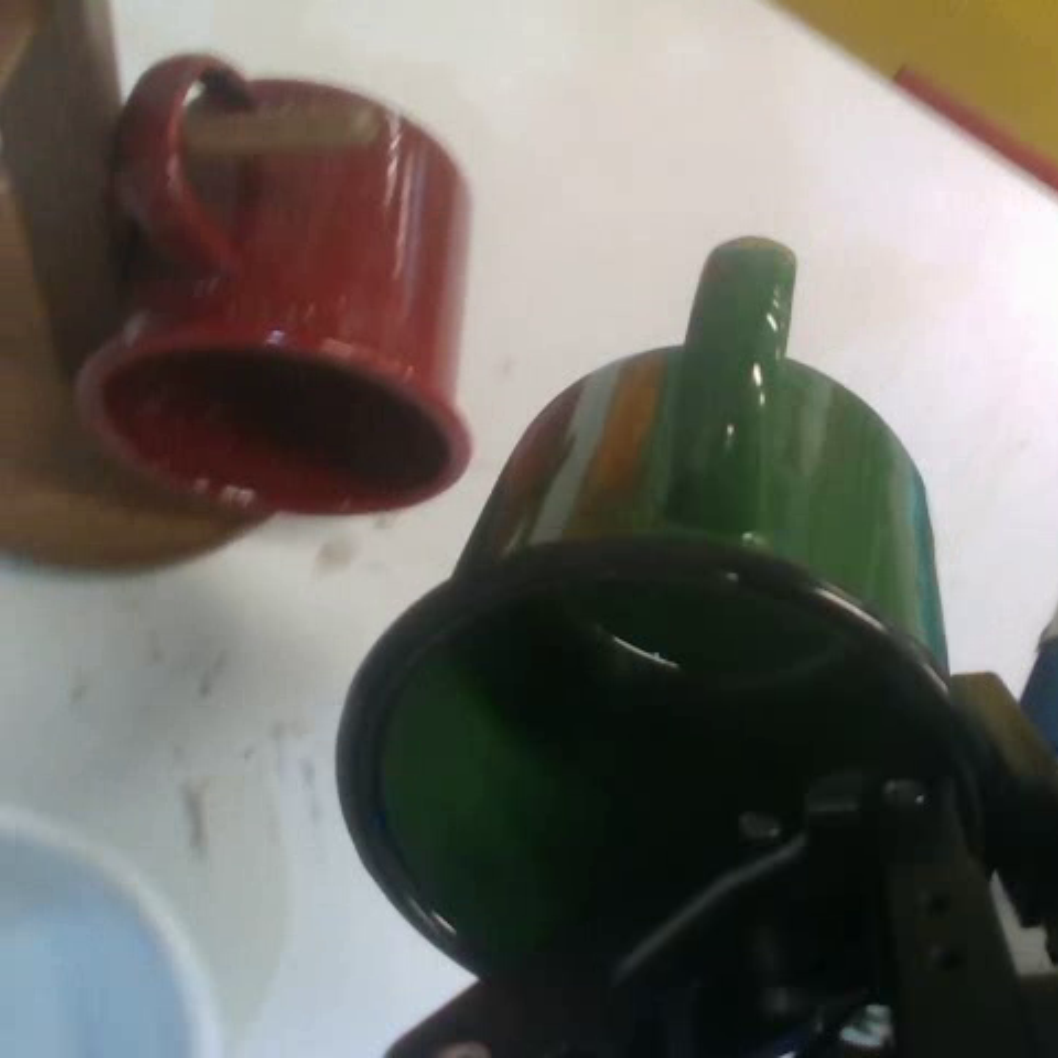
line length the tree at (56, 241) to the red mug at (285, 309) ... 6.1 centimetres
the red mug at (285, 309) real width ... 7.9 centimetres
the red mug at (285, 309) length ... 12.0 centimetres
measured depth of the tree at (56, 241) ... 32.5 centimetres
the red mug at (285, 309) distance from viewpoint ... 31.7 centimetres
